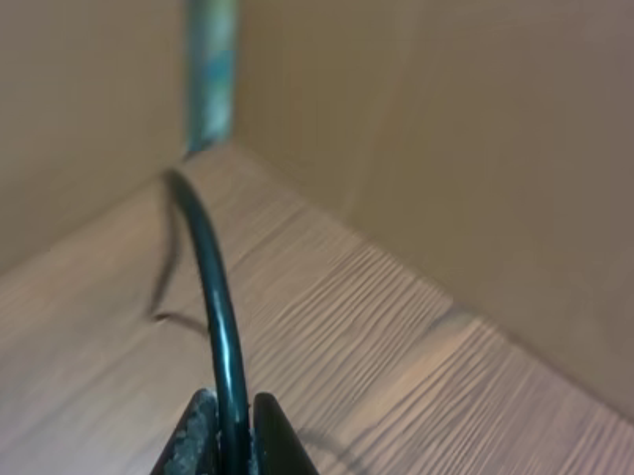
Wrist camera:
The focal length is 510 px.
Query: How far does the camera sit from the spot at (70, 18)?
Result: Roughly 428mm from the viewpoint.
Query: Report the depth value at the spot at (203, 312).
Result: I'd say 541mm.
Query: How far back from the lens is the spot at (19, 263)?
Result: I'd say 538mm.
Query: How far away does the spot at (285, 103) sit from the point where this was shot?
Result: Estimated at 616mm.
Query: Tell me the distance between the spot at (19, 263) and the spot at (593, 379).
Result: I get 621mm.
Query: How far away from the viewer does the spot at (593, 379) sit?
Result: The camera is 552mm from the spot at (593, 379).
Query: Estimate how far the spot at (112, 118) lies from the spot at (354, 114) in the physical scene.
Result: approx 267mm
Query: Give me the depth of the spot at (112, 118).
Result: It's roughly 538mm from the lens.
